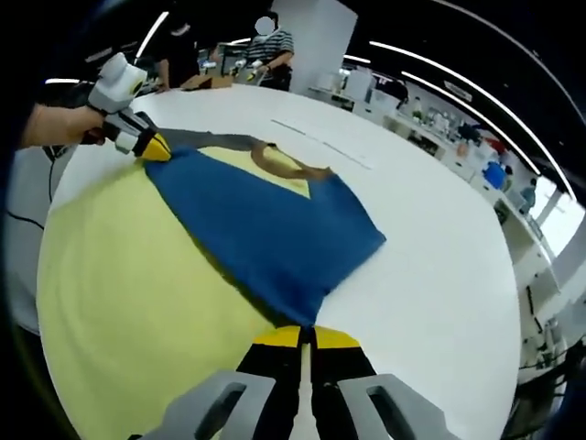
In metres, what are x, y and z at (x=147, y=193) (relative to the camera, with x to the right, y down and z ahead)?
(-0.182, -0.048, 0.171)

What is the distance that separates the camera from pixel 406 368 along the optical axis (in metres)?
0.11

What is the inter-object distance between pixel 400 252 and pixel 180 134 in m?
0.44

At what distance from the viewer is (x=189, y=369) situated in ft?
0.27

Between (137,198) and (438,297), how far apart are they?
0.36 metres

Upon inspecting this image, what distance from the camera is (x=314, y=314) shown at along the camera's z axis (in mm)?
123

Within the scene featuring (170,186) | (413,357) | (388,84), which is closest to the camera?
(413,357)

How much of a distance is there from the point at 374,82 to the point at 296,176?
2482mm

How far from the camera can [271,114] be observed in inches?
19.29

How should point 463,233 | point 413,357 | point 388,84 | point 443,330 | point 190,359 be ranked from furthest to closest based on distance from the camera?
point 388,84 > point 463,233 > point 443,330 > point 413,357 > point 190,359

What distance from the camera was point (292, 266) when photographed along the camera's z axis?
0.492ft

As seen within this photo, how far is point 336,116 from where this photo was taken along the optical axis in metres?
0.65

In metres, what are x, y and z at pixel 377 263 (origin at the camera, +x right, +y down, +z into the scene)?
(0.075, 0.029, 0.183)

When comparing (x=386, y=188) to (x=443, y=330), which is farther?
(x=386, y=188)

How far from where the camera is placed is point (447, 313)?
155mm

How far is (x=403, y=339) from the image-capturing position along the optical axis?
0.426ft

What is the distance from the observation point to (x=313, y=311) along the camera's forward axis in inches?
4.91

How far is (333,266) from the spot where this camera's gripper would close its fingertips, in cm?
4.7

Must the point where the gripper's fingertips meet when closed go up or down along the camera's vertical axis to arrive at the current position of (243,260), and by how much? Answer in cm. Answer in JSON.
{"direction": "up", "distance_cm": 3.5}

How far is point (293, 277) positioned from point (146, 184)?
21.6 cm

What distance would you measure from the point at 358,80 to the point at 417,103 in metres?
4.43

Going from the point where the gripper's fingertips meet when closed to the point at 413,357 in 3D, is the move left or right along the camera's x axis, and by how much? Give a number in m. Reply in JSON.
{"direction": "right", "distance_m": 0.081}

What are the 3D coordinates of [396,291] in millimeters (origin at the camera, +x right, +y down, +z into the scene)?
(89, 54, 163)

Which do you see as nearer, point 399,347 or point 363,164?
point 399,347

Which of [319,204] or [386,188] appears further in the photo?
[386,188]

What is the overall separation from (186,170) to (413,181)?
1.419 ft

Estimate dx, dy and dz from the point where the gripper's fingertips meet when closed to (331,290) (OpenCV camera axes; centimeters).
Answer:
(1.2, -1.2, 1.8)
